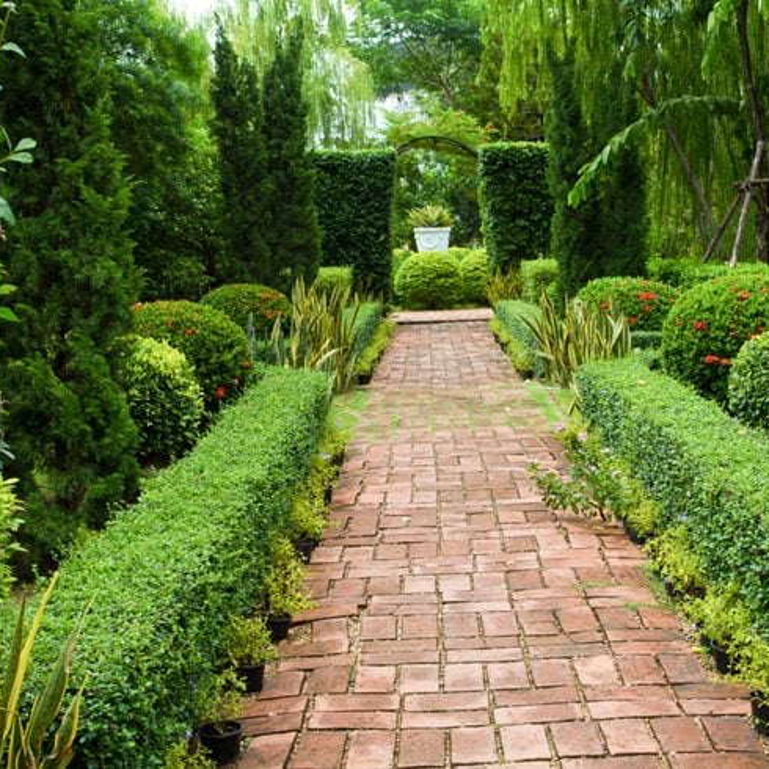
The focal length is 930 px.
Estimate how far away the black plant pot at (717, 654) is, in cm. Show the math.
Edge pixels: (703, 635), (724, 674)
Physical span ≈ 17.0 cm
Span in pixels = √((724 − 703)² + (674 − 635)²) = 44 px
Distance = focal length × physical span / span in pixels = 930 × 17.0 / 44 = 359.3 cm
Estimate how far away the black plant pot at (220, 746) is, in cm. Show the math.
Edge pixels: (221, 721), (220, 766)
Physical span ≈ 14.0 cm
Span in pixels = √((221 − 220)² + (766 − 721)²) = 45 px
Distance = focal length × physical span / span in pixels = 930 × 14.0 / 45 = 289.3 cm
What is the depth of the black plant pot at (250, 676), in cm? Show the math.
Edge pixels: (250, 664), (250, 693)
Physical span ≈ 10.7 cm
Span in pixels = 693 − 664 = 29 px
Distance = focal length × physical span / span in pixels = 930 × 10.7 / 29 = 343.1 cm
